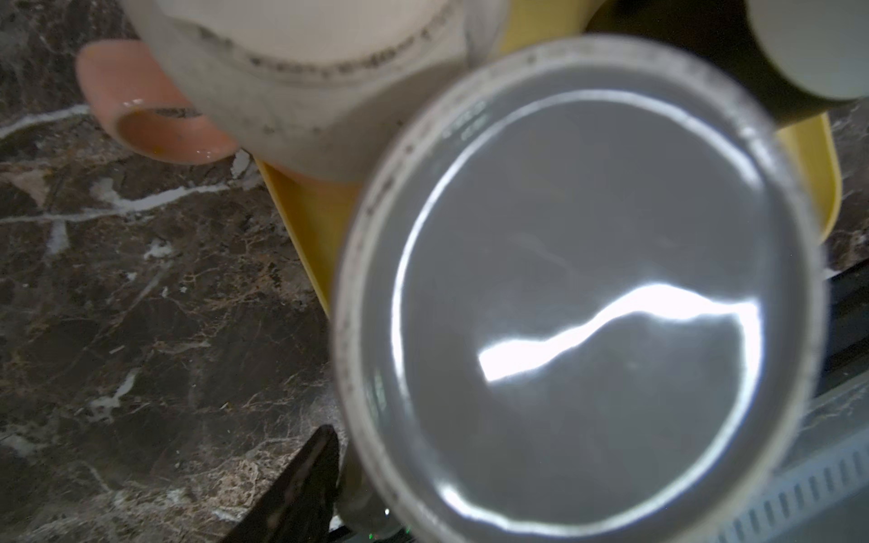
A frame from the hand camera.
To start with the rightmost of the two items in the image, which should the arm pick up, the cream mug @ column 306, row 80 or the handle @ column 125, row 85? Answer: the cream mug
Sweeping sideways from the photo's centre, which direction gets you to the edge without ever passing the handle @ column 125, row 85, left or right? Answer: right
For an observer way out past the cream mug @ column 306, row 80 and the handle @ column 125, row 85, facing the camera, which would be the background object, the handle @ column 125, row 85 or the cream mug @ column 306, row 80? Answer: the cream mug
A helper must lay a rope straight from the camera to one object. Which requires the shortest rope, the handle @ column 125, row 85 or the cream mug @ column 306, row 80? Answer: the cream mug
